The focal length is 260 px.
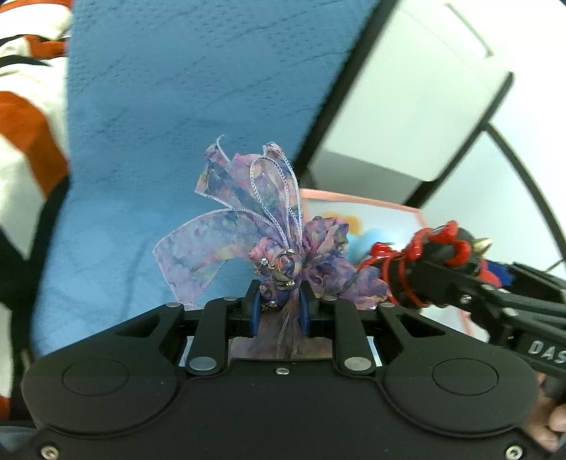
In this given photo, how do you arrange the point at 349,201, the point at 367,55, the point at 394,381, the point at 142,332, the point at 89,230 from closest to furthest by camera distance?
the point at 394,381, the point at 142,332, the point at 367,55, the point at 89,230, the point at 349,201

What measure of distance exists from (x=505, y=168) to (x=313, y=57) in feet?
1.705

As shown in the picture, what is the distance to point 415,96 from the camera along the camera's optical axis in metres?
0.326

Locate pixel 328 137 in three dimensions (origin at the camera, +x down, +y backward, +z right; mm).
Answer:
(-141, -362, 63)

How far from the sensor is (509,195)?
1.431ft

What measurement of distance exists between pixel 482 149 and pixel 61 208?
898 mm

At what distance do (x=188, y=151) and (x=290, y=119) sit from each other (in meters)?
0.152

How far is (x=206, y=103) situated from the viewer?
299mm

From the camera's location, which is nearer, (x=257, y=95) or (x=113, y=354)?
(x=113, y=354)

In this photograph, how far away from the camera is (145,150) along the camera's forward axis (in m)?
0.331

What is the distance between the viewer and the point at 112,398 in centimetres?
4.2

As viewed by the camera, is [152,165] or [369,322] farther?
[152,165]

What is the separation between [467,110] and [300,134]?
334 millimetres

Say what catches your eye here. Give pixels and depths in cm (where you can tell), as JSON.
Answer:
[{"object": "figurine", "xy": [439, 247]}, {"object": "pink box", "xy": [354, 200]}, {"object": "blue quilted cover", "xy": [159, 124], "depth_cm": 30.9}, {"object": "purple floral ribbon bow", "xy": [262, 226]}]

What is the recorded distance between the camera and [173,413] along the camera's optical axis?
0.042 meters

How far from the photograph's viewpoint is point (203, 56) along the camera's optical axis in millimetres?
253

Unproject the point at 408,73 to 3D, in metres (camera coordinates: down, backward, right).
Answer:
(-0.227, -0.291, 0.175)

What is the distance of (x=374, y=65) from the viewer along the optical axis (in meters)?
0.278
